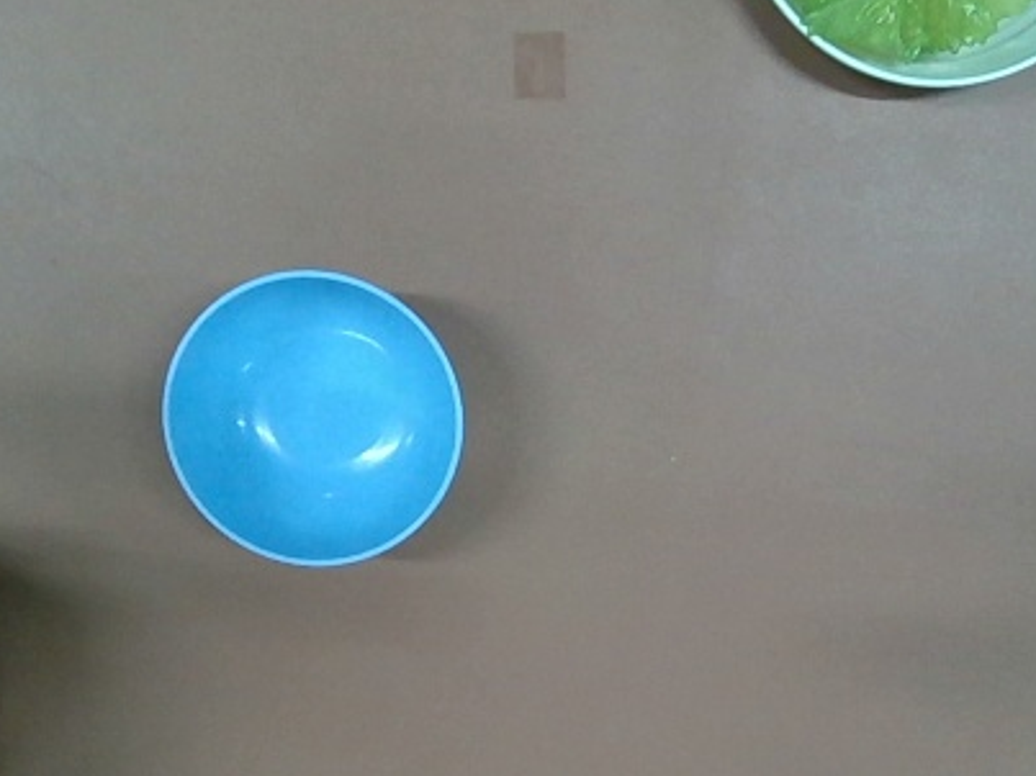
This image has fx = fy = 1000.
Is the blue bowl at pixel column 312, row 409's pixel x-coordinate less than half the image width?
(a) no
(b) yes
(b) yes
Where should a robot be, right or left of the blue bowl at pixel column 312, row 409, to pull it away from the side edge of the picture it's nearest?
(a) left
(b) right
(b) right
